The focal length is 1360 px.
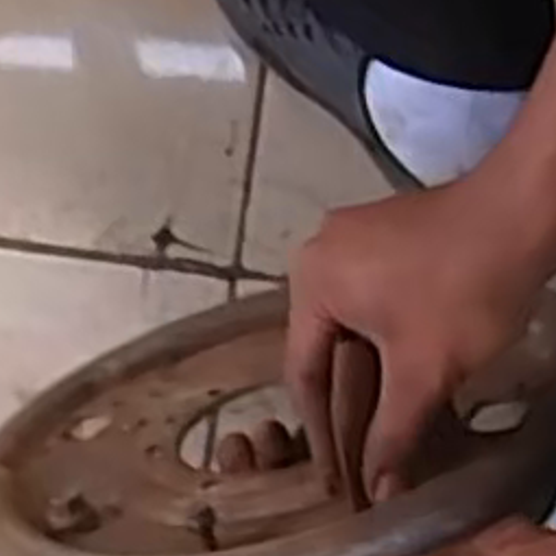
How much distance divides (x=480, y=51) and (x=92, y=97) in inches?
10.61

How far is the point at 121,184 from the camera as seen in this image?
2.647ft

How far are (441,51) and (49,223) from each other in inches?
10.63

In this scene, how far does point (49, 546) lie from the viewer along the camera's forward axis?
1.844 feet

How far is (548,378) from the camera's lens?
23.69 inches

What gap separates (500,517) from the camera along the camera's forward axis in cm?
51.2

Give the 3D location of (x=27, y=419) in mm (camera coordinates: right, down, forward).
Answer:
(-129, 72, 702)

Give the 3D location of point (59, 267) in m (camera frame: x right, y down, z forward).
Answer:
(-0.128, -0.006, 0.793)

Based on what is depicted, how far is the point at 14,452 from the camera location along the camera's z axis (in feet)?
2.228

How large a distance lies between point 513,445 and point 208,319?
0.851 ft

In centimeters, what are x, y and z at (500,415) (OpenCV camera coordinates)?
(9.5, 5.8, 60.4)

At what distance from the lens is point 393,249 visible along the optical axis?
506 mm

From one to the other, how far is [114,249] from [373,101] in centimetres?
18.1

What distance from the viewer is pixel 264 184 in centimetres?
79.9

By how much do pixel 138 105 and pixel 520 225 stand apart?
14.95 inches

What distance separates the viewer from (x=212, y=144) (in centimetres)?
80.9

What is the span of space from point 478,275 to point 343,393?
7.0 centimetres

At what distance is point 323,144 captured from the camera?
79.9 centimetres
